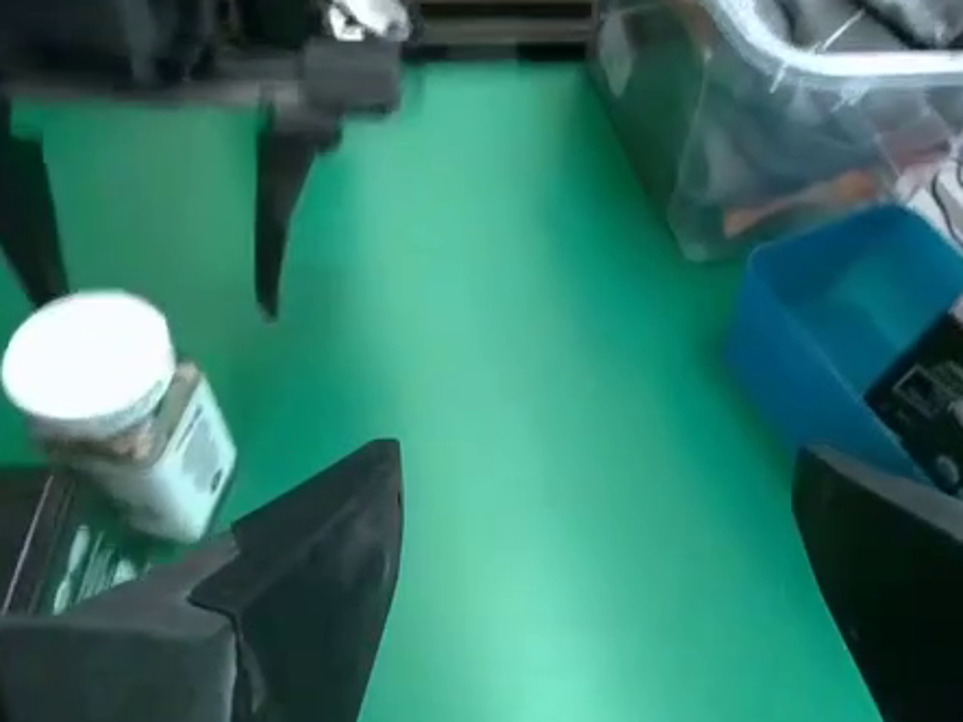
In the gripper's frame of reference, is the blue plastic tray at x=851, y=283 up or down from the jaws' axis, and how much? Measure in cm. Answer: 5.6 cm down.
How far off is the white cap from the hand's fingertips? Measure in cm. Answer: 18.1 cm.
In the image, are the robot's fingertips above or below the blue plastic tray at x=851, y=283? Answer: Below.
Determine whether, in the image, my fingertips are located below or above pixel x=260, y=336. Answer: Below.
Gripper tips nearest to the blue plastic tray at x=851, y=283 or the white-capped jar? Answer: The white-capped jar.
